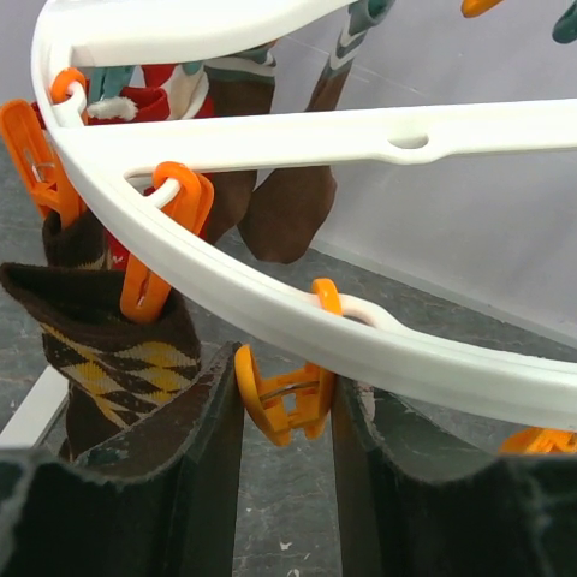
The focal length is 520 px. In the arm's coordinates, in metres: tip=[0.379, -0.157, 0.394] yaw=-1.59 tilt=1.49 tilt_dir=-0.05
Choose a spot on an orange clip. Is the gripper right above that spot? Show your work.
Orange clip: pixel (309, 384)
Going straight down, the gripper lands at: (287, 355)
Error right in the picture ≈ 0.002 m
Error up in the picture ≈ -0.014 m
Picture right, in the arm's axes = (cos(yaw), sin(yaw)) = (cos(-1.59), sin(-1.59)) = (-0.019, -1.000)
Picture up, in the arm's axes = (-sin(yaw), cos(yaw)) = (1.000, -0.019)
Move = error right * picture right + error up * picture up = 0.002 * (-0.019, -1.000) + (-0.014) * (1.000, -0.019) = (-0.014, -0.002) m
Target = tip + move = (0.379, -0.157) + (-0.014, -0.002) = (0.365, -0.159) m
Length of the move = sqrt((-0.014)^2 + (-0.002)^2) = 0.014 m
Lined up (within 0.02 m)? 0.014 < 0.02, so yes
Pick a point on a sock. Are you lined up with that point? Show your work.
Sock: pixel (295, 195)
Going straight down, the gripper lands at: (287, 355)
Error right in the picture ≈ 0.070 m
Error up in the picture ≈ 0.273 m
Picture right, in the arm's axes = (cos(yaw), sin(yaw)) = (cos(-1.59), sin(-1.59)) = (-0.019, -1.000)
Picture up, in the arm's axes = (-sin(yaw), cos(yaw)) = (1.000, -0.019)
Move = error right * picture right + error up * picture up = 0.070 * (-0.019, -1.000) + 0.273 * (1.000, -0.019) = (0.272, -0.075) m
Target = tip + move = (0.379, -0.157) + (0.272, -0.075) = (0.651, -0.232) m
Length of the move = sqrt(0.272^2 + (-0.075)^2) = 0.282 m
Lined up (within 0.02 m)? 0.282 >= 0.02, so no
